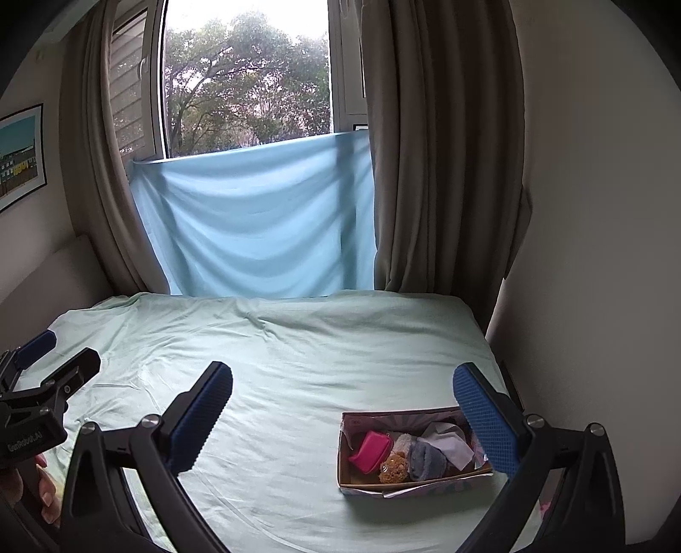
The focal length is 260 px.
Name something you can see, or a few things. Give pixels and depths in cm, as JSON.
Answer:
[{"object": "white cloth", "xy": [451, 445], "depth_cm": 45.5}, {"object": "brown fuzzy toy", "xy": [394, 468], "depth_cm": 42.4}, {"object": "light blue cloth", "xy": [256, 221], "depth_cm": 110.7}, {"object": "small open cardboard box", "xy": [345, 460], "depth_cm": 46.3}, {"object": "pink pouch", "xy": [370, 450], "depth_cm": 47.7}, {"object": "grey-blue cloth", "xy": [428, 462], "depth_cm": 41.8}]

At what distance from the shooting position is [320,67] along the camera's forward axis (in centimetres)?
76.5

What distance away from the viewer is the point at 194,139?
0.92 meters

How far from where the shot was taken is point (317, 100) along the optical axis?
0.85m

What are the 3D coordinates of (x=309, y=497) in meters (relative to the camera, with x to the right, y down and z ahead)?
(-0.070, 0.451, 0.436)

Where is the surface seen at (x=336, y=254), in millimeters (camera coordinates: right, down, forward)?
(-22, -168, 1183)

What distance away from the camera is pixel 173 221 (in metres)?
1.11

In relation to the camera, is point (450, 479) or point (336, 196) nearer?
point (450, 479)

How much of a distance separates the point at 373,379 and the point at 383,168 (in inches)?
25.39

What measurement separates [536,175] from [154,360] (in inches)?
59.00

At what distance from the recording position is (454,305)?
882mm

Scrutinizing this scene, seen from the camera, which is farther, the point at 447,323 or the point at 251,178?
the point at 251,178

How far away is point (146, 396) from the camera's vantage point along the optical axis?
0.63m

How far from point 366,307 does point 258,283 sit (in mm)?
644

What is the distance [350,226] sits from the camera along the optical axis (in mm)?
1108

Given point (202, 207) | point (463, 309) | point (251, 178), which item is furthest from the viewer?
point (202, 207)

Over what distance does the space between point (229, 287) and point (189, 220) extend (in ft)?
1.36

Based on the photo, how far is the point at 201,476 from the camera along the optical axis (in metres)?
0.45
